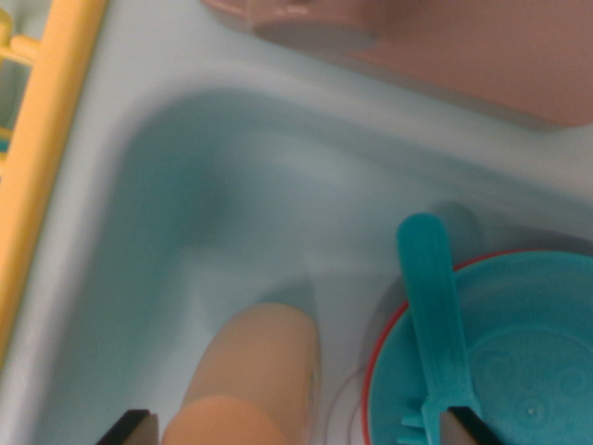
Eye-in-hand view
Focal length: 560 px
Does the teal plate located at x=528, y=370 lie farther from the camera than the pale blue plastic sink located at x=138, y=232?
Yep.
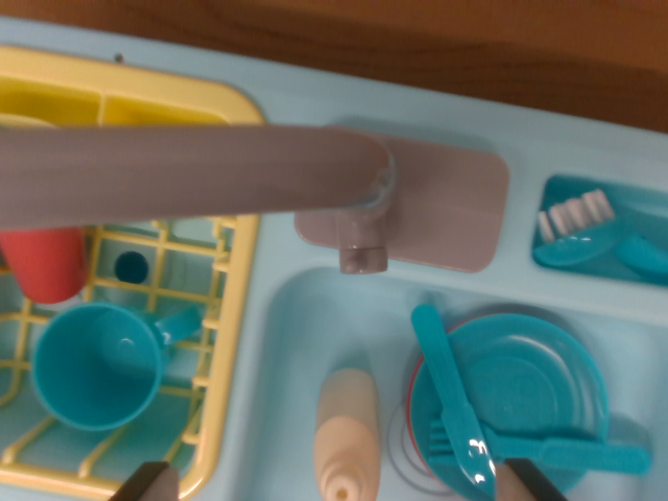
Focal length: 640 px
Does the grey faucet located at x=188, y=172 lie farther from the camera than the teal spoon located at x=553, y=454?
Nope.
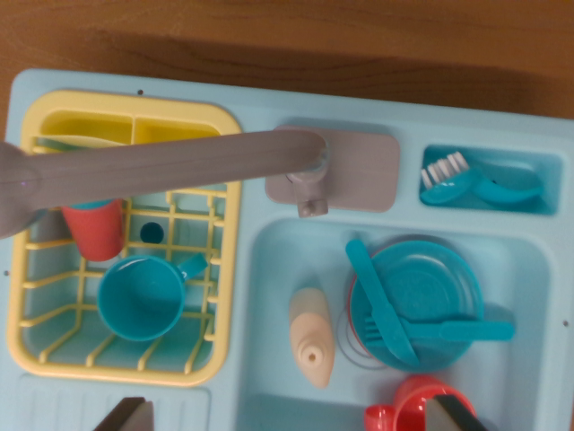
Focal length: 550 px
Does the spot at pixel x=539, y=153 lie farther from the camera than the spot at pixel x=240, y=30?
Nope.
